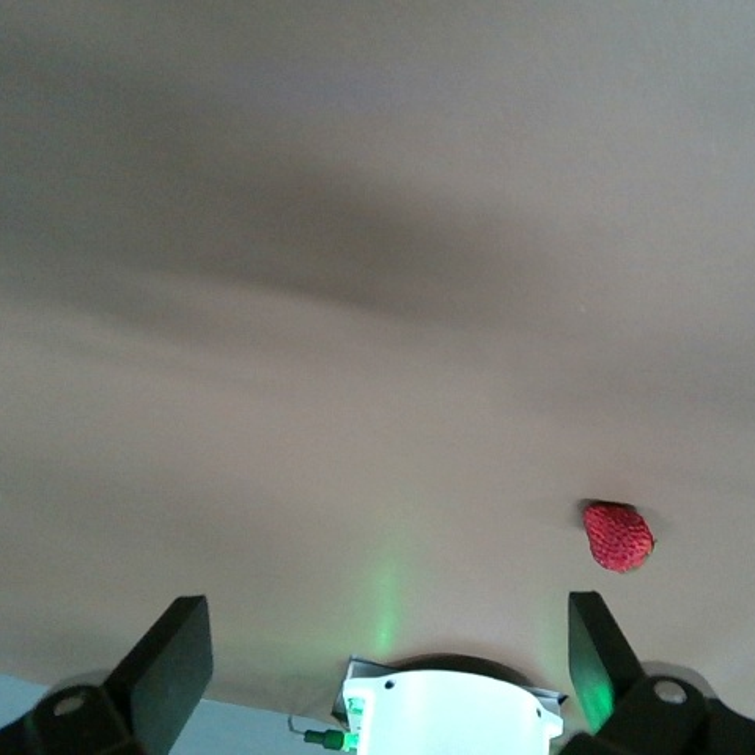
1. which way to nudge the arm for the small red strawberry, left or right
right
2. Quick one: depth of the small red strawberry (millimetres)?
298
